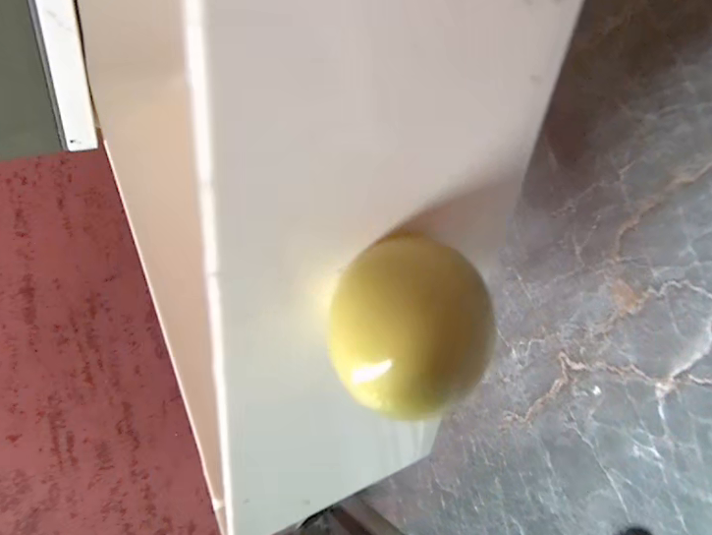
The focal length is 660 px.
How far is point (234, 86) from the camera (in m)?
0.079
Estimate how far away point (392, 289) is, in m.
0.104
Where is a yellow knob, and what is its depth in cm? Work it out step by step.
Location: (410, 325)
Opposite edges: (348, 389), (473, 264)
Size in the image = √((473 − 348)² + (389 − 264)²) = 177 px
Physical size ≈ 2.7 cm
Depth = focal length × physical size / size in the image = 660 × 2.7 / 177 = 10.1 cm
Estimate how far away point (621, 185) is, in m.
0.201
